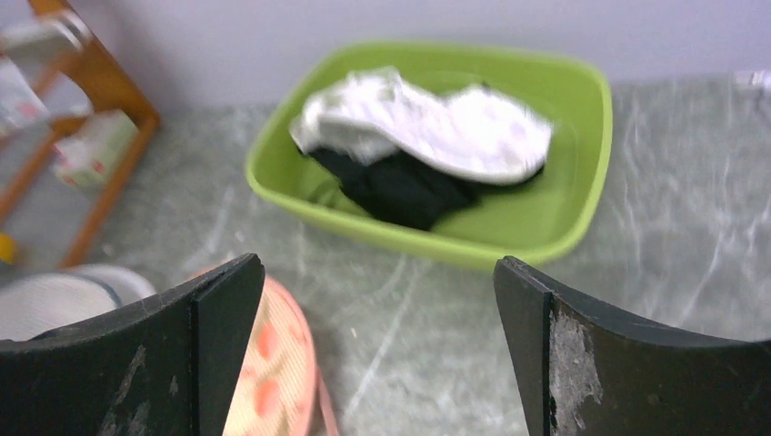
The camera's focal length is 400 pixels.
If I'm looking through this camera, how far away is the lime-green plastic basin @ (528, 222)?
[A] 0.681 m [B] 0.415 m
B
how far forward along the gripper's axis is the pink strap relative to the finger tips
0.014 m
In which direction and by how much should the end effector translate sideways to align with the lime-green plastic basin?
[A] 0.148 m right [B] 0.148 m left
A
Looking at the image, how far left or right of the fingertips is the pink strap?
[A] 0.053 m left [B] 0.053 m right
A
